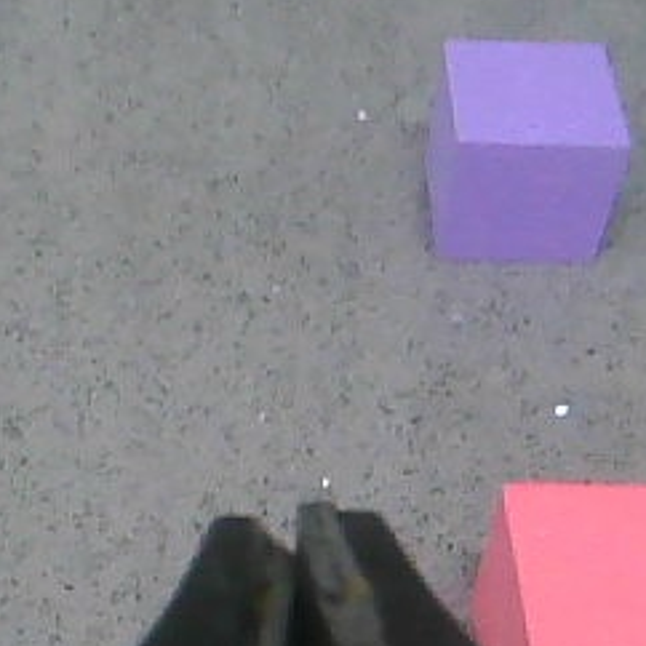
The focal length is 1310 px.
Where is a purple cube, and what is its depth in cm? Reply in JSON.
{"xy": [529, 150], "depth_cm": 45.7}
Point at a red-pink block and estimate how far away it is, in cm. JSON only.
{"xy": [617, 609], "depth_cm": 32.8}
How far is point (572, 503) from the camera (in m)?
0.349
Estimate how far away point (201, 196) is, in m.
0.516
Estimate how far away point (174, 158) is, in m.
0.530
